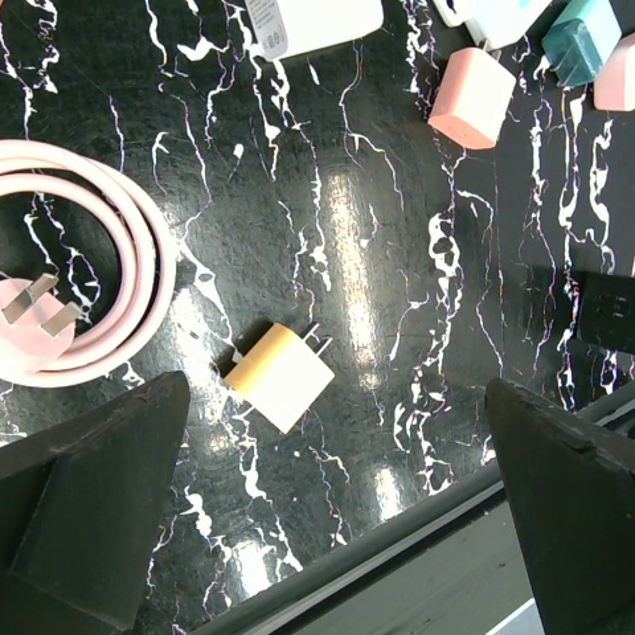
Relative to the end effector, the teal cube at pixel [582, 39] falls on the right.
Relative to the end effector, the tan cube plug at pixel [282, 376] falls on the left.
